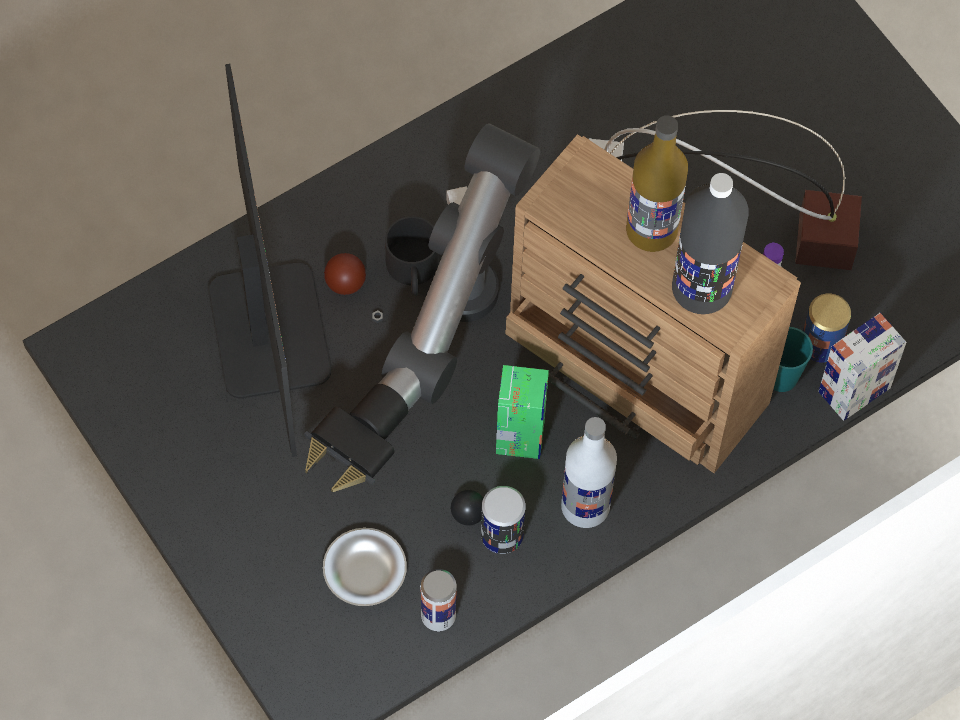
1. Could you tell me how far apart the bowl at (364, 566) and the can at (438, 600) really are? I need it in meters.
~0.20 meters
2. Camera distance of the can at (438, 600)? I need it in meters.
~4.17 meters
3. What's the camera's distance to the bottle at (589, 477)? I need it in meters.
~4.20 meters
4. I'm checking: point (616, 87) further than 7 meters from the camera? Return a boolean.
false
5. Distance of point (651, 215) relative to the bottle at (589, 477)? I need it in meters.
~0.43 meters
